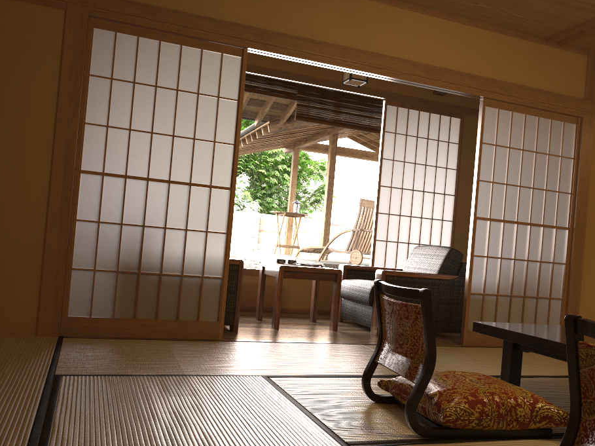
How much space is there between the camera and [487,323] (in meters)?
2.86

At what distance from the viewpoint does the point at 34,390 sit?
2315 millimetres

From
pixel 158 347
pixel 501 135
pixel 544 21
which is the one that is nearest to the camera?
pixel 158 347

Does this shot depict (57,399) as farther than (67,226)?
No

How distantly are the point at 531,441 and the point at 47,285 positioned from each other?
2729mm

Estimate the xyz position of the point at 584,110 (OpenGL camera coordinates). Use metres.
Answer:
(2.40, 0.94, -4.83)

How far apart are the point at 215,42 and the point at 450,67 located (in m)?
1.79

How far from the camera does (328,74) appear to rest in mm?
5884

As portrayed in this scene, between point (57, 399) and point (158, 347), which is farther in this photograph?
point (158, 347)

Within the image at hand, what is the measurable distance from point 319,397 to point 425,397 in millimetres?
514

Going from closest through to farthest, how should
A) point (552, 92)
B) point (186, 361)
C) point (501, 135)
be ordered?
point (186, 361)
point (552, 92)
point (501, 135)

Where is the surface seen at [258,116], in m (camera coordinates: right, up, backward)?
(-0.48, 1.33, -7.29)

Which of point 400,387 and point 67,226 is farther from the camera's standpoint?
point 67,226

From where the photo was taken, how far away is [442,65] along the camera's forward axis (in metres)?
4.38

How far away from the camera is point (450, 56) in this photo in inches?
174

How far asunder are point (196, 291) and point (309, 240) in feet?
20.1

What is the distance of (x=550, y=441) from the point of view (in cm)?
218

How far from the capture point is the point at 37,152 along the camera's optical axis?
345 cm

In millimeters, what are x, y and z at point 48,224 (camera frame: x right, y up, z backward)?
(-1470, -9, -3452)

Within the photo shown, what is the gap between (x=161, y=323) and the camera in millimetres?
3689

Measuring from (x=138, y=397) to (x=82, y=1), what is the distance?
244 cm

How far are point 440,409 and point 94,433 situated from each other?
1.21 m

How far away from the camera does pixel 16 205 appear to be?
134 inches
